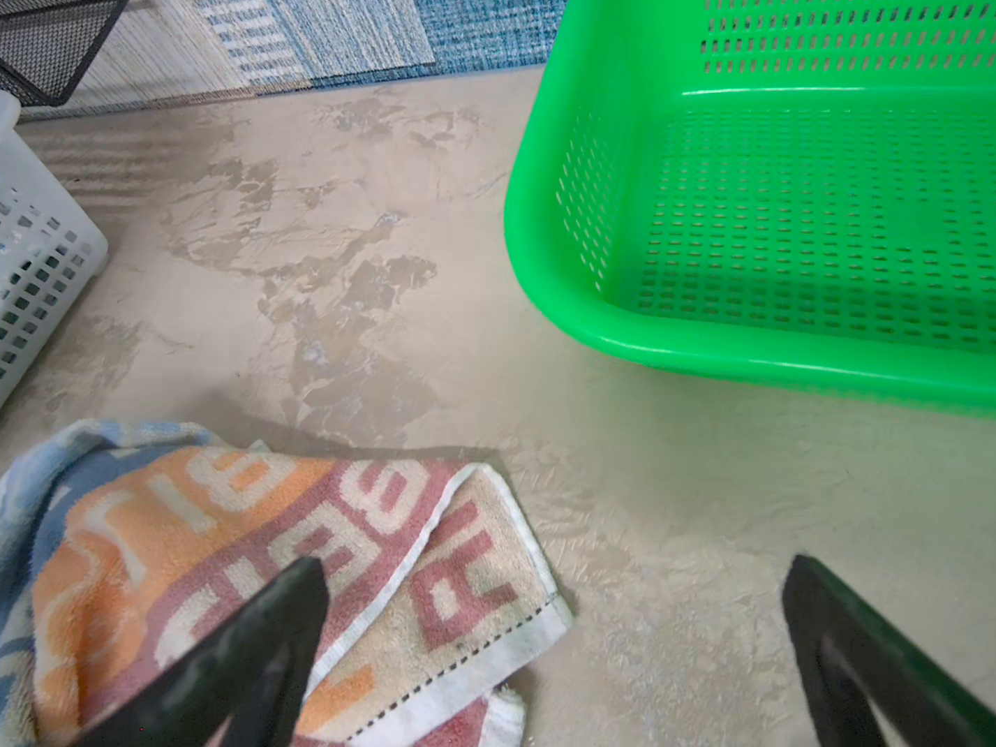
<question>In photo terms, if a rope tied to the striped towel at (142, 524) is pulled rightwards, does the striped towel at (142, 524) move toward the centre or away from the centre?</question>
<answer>toward the centre</answer>
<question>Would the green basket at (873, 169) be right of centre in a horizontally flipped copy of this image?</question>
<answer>no</answer>
